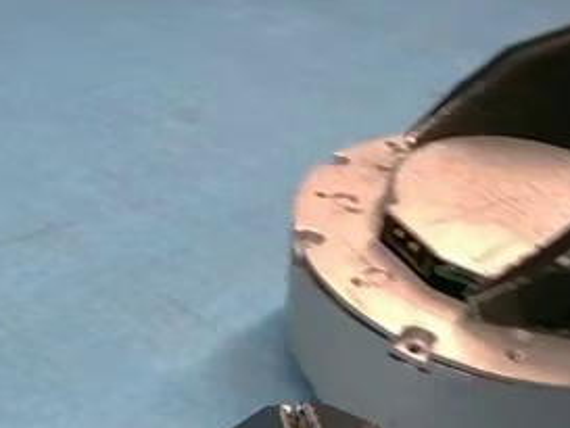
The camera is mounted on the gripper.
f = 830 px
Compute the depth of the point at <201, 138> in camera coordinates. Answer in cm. 25.4 cm
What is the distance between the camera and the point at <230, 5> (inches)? 14.6 in
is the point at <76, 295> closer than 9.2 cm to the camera Nope
